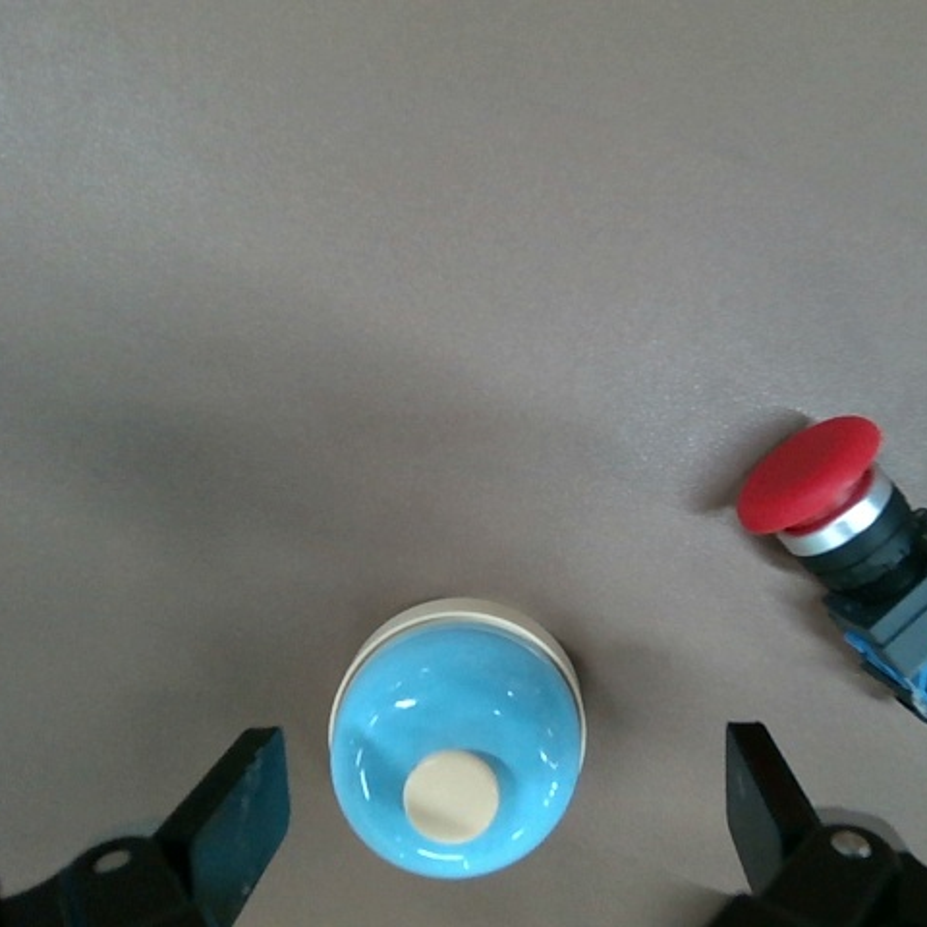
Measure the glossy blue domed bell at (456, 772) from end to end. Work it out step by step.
Physical size ≈ 6.3 cm
Edge pixels: (456, 599), (456, 877)
Size in pixels = 877 - 599 = 278 px
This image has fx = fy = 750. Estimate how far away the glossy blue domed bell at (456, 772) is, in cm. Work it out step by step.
Depth = focal length * physical size / size in pixels = 750 * 6.3 / 278 = 17.0 cm
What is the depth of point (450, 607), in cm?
19.0
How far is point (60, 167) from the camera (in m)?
0.182
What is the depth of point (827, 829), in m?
0.108
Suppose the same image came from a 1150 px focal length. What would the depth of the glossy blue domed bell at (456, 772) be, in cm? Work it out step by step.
Depth = focal length * physical size / size in pixels = 1150 * 6.3 / 278 = 26.1 cm
